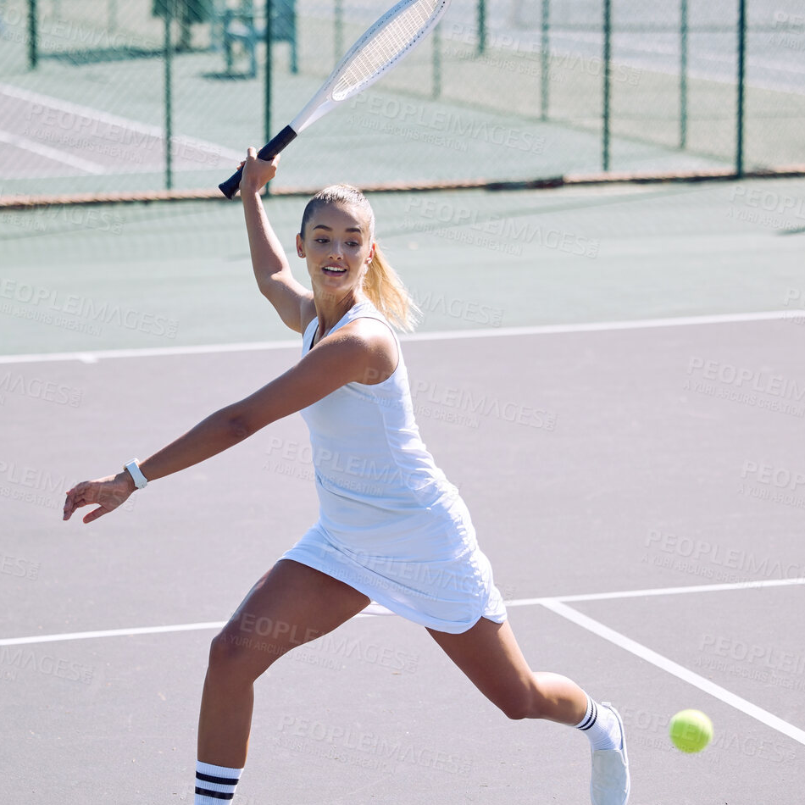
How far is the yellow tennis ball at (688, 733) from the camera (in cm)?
616.0
